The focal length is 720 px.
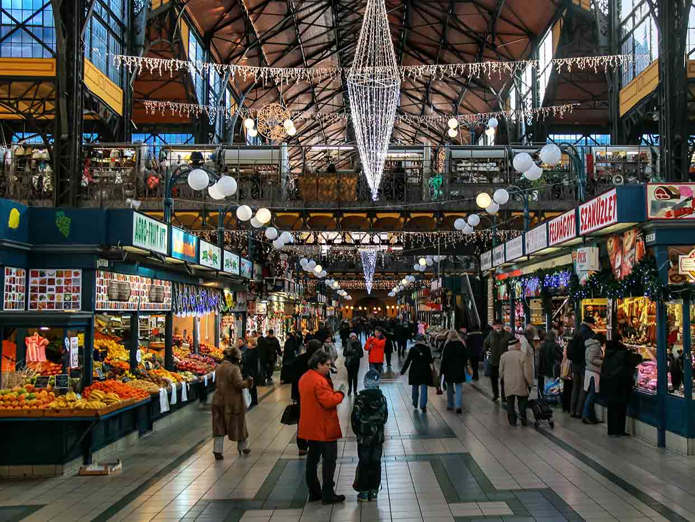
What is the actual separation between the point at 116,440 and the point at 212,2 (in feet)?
77.4

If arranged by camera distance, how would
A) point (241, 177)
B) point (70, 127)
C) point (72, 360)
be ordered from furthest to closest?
point (241, 177) → point (70, 127) → point (72, 360)

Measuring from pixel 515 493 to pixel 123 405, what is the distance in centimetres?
485

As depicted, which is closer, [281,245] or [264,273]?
[281,245]

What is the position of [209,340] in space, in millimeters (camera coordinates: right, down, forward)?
(-3352, 1924, 17618)

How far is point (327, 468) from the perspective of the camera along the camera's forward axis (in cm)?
638

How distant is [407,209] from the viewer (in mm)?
21684

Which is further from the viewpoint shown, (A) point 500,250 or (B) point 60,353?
(A) point 500,250

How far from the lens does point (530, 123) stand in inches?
1337

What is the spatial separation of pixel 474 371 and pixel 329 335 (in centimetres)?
417

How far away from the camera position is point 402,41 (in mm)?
35846

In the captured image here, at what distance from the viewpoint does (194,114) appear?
31862 millimetres

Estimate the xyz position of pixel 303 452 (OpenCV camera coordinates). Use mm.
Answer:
(-537, 2313, 8780)

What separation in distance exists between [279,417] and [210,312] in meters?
5.39

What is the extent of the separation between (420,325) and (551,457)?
12.4 metres

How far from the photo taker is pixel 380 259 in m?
41.1

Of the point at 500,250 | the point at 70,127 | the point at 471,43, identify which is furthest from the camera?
the point at 471,43

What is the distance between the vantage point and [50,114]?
2675 cm

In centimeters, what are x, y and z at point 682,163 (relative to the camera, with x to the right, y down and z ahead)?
(732, -213, 1574)

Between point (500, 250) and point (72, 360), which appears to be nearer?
point (72, 360)

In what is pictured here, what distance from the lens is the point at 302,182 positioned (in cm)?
2166

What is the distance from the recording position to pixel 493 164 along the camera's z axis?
24.4 m

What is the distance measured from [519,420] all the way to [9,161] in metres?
17.8
